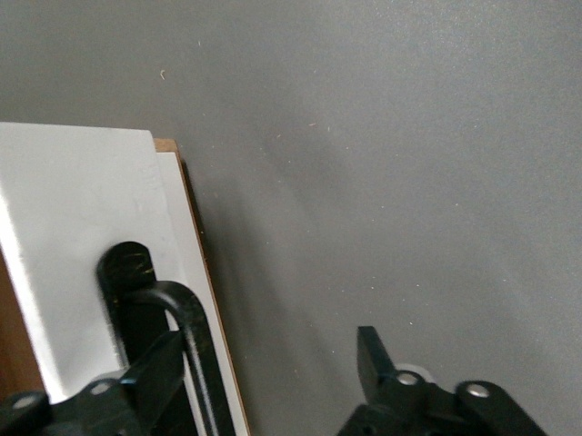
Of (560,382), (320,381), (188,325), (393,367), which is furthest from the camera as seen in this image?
(320,381)

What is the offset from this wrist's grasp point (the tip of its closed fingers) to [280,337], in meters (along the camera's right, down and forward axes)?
(-0.002, 0.044, 0.158)

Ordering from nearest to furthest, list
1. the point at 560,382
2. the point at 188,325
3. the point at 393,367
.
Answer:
the point at 393,367
the point at 188,325
the point at 560,382

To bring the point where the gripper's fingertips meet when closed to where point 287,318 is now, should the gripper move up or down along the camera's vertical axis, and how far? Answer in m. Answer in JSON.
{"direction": "down", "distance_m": 0.024}

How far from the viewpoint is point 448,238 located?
0.26 meters

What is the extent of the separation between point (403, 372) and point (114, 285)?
12.2cm

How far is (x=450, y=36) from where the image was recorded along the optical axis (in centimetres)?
23.0

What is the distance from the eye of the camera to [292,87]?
0.28 meters

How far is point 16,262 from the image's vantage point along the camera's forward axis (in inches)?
4.98

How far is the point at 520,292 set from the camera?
245mm

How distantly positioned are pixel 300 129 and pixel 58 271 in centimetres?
19.5

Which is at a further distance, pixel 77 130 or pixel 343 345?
pixel 343 345

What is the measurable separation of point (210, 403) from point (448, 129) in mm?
220

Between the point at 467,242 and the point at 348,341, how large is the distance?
12.6 centimetres

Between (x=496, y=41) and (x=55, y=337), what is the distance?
0.28 metres

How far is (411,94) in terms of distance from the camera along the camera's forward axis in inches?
9.66

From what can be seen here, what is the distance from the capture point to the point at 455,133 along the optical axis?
0.24 m

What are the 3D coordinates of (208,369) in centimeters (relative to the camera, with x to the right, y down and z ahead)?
(-3.6, 6.2, 14.8)

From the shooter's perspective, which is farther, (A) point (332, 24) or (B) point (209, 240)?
(B) point (209, 240)

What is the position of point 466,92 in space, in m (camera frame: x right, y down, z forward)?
(0.115, -0.086, 0.233)

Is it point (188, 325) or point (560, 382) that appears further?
point (560, 382)

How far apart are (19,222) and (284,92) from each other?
0.671ft

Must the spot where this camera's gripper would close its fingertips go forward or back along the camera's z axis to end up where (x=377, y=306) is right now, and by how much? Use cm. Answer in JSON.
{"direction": "forward", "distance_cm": 12.0}

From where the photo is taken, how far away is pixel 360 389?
0.30m

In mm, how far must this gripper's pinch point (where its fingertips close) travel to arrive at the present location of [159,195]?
101

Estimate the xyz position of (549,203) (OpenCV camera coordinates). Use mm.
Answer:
(167, -12, 228)

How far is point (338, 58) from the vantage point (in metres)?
0.26
